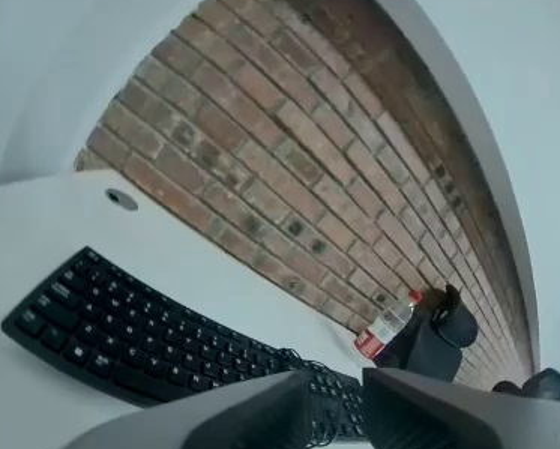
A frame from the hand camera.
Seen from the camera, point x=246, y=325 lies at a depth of 35cm.
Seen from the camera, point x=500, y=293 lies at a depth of 79cm.
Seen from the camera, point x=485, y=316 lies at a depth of 81cm.
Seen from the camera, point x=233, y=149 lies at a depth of 51cm.
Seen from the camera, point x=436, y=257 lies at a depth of 66cm.
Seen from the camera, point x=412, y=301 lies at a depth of 45cm.
